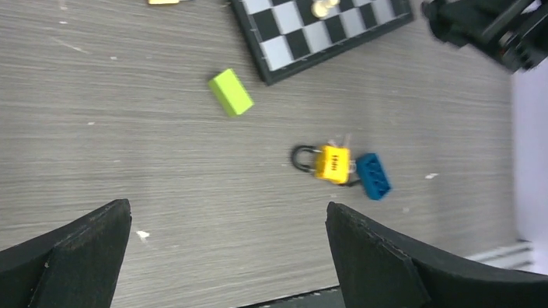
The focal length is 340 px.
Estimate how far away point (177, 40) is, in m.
0.379
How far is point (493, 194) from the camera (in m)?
0.667
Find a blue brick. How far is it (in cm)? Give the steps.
Location: (371, 173)
Edge pixels: (361, 182), (384, 171)
Span in pixels = sqrt((384 - 361)^2 + (182 - 171)^2) = 25 px
True span ≈ 3.8 cm
Distance from the camera = focal length * true span / span in pixels = 340 * 3.8 / 25 = 51.7 cm
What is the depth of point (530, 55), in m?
0.356
